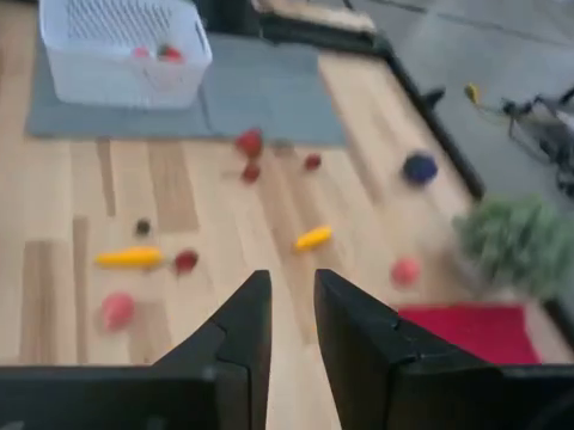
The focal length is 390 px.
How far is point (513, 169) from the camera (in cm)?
254.6
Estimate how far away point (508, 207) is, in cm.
47.4
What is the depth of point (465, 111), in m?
2.76
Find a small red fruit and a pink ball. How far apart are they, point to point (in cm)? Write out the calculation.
Small red fruit: at (250, 139), depth ≈ 52.5 cm
Pink ball: at (117, 306), depth ≈ 34.2 cm
Difference across the image ≈ 21.8 cm
Depth difference = 52.5 − 34.2 = 18.3 cm
Distance = √(difference across the image² + depth difference²) = √(21.8² + 18.3²) = 28.5 cm
